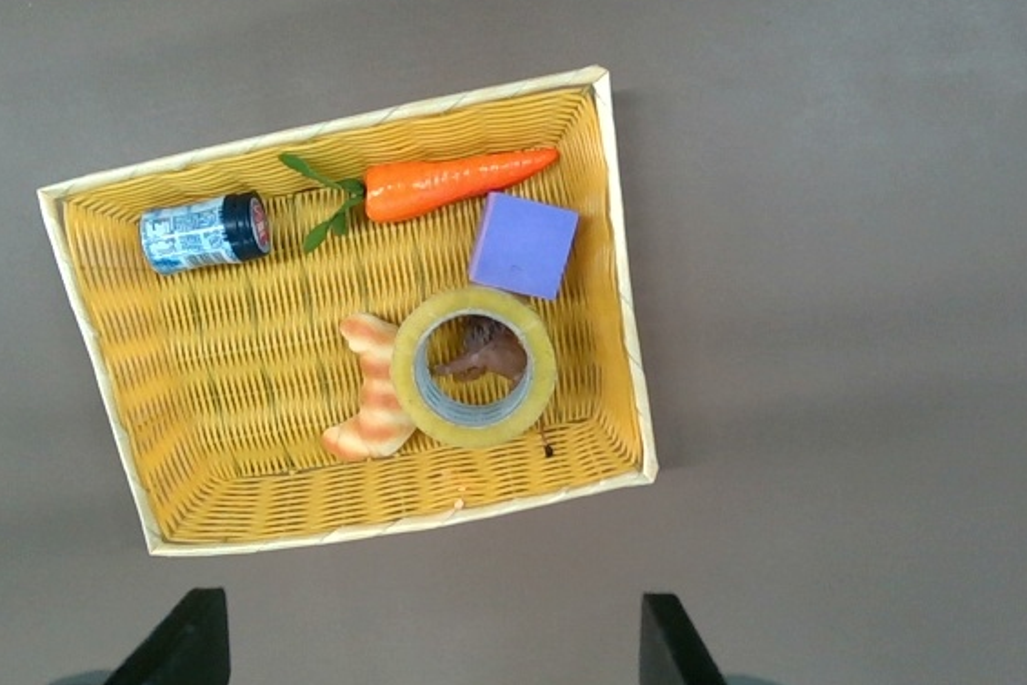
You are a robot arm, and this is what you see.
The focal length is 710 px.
Sweeping sideways from the photo's centre, which direction gets you to the edge without ever passing the yellow basket at [226, 367], right or left?
A: right
B: left
-> A
If both were moved onto an empty tray, which would take up more of its surface, the tape or the yellow basket at [226, 367]?
A: the tape
B: the yellow basket
-> B
